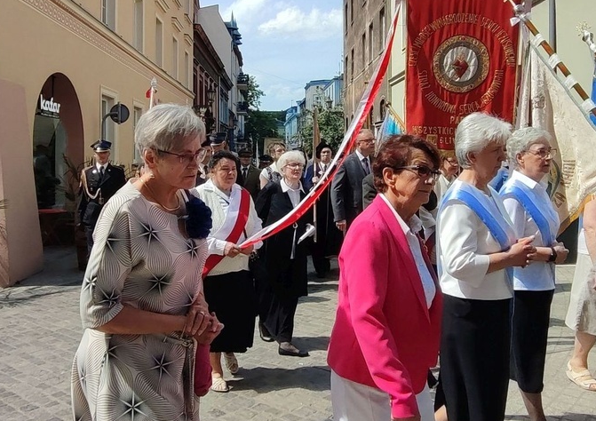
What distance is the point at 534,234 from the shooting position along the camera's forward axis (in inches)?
138

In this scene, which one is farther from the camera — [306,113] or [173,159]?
[306,113]

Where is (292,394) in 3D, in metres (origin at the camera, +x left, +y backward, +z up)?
(0.04, -4.63, -1.45)

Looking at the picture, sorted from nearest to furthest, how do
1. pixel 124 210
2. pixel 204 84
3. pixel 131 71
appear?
pixel 124 210 → pixel 131 71 → pixel 204 84

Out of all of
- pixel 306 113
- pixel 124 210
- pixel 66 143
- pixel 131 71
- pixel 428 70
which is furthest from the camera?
pixel 306 113

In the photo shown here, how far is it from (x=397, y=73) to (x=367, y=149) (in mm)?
12328

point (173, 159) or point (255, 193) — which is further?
point (255, 193)

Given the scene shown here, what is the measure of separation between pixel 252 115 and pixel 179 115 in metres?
77.9

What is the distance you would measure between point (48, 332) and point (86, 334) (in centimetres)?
451

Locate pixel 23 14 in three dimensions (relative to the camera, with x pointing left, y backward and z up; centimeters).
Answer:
(442, -945, 315)

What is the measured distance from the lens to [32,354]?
5.55 m

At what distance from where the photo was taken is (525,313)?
3.62 metres

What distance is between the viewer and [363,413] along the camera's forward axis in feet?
7.64

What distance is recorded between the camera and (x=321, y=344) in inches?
233

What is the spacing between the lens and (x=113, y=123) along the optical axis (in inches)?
585

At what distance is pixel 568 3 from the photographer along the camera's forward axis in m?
9.33

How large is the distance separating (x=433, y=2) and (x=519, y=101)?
1.27 meters

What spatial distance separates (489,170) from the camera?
306 centimetres

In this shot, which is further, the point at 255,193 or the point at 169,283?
the point at 255,193

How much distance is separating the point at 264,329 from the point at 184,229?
4068 mm

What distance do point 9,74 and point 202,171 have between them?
11.2 ft

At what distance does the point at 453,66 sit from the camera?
214 inches

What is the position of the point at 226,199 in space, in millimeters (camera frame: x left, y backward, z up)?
(592, -4833, 92)
